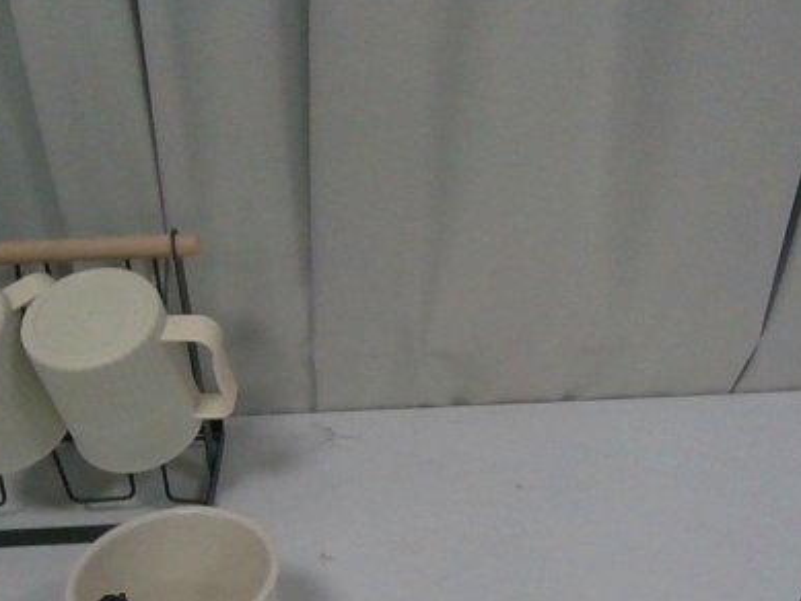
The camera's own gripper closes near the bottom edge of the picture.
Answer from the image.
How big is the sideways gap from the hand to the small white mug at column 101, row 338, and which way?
For the small white mug at column 101, row 338: 14.6 cm to the left.

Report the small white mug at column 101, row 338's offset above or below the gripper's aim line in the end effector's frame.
The gripper's vertical error to the small white mug at column 101, row 338, expressed in its own frame, is 11.0 cm down.

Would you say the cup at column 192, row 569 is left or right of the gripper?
Should be left.

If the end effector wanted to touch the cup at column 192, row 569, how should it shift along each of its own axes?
Using the gripper's own axes, the move from the fingertips to the cup at column 192, row 569 is 9.9 cm to the left, 21.4 cm down and 25.5 cm forward.

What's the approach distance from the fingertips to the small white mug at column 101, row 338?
31.4 cm in the pointing direction.

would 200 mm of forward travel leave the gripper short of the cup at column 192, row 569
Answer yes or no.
Yes.

